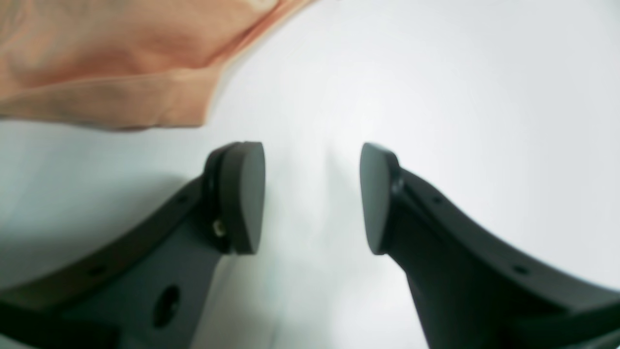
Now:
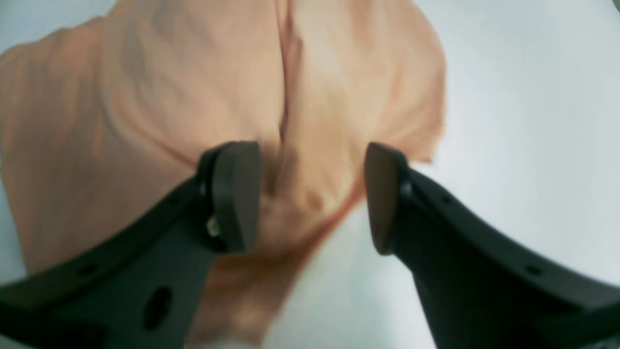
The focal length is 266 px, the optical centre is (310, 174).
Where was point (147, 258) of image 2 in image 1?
on the gripper
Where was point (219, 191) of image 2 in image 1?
on the gripper
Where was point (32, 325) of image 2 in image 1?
on the gripper
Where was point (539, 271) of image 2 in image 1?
on the gripper
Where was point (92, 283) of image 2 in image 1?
on the gripper
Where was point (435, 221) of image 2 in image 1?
on the gripper
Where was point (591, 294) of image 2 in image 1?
on the gripper
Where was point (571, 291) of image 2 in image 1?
on the gripper
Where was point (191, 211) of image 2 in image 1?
on the gripper
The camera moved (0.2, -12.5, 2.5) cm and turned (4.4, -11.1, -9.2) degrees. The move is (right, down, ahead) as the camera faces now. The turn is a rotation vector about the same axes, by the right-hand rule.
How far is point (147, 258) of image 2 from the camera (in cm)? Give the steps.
In image 1: it moves with the camera, so can't triangulate
Estimated depth ≈ 6.1 cm
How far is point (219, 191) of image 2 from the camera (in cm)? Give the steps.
In image 1: it moves with the camera, so can't triangulate
Estimated depth ≈ 8.3 cm
